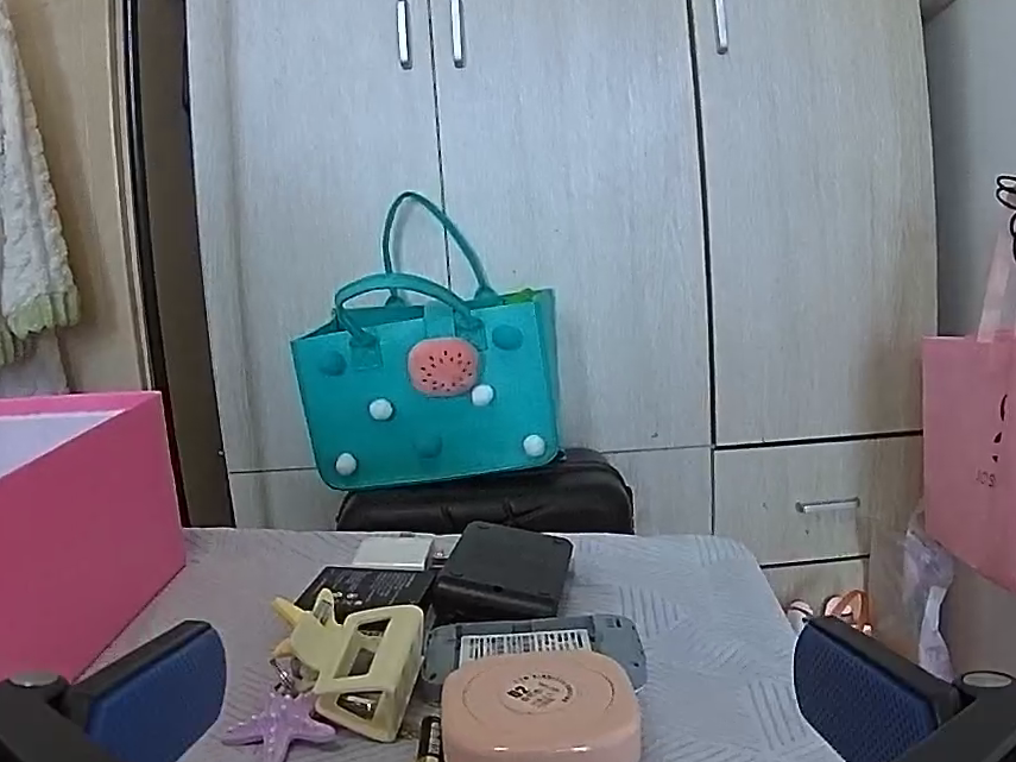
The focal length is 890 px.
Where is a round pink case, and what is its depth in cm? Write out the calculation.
Position in the image: (537, 730)
Opposite edges: (443, 737), (639, 727)
Apparent size = sqrt((639 - 443)^2 + (737 - 727)^2) = 196 px
Actual size: about 6.8 cm
Distance from the camera = focal length * actual size / apparent size = 890 * 6.8 / 196 = 30.9 cm
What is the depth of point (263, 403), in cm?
123.9
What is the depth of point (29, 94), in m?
1.149
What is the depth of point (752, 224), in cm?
115.8
